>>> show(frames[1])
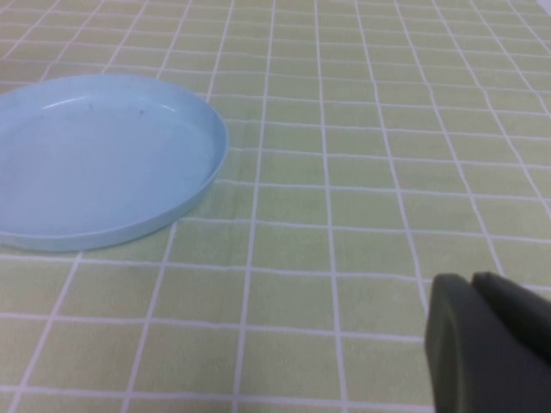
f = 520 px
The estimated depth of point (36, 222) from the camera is 33 cm.
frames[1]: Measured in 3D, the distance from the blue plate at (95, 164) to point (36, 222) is 7 cm.
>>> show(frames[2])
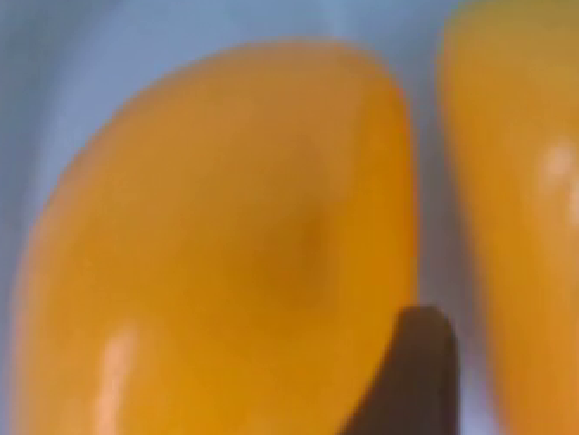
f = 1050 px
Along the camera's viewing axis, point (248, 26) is 19 cm out.
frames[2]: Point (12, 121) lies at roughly 20 cm from the camera.
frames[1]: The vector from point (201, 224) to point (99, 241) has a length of 6 cm.
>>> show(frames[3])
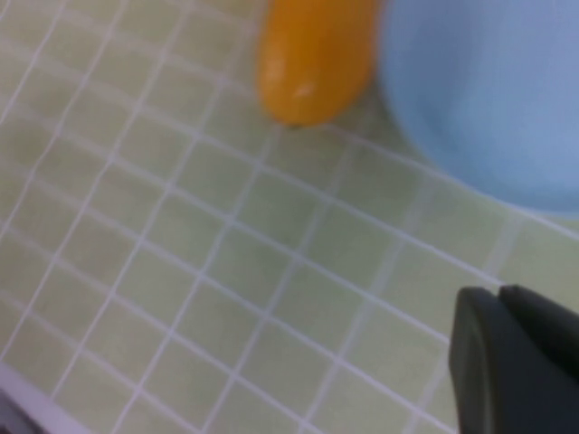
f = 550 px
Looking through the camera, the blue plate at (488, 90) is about 32 cm away.
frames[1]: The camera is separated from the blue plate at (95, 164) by 38 cm.
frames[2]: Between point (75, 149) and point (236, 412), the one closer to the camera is point (236, 412).
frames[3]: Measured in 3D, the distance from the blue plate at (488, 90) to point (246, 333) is 20 cm.
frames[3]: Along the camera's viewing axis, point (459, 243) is 31 cm out.
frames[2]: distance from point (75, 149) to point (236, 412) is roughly 8 cm
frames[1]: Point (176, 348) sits 27 cm from the camera.
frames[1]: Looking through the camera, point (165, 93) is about 43 cm away.
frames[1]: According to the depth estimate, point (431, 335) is 11 cm from the camera.
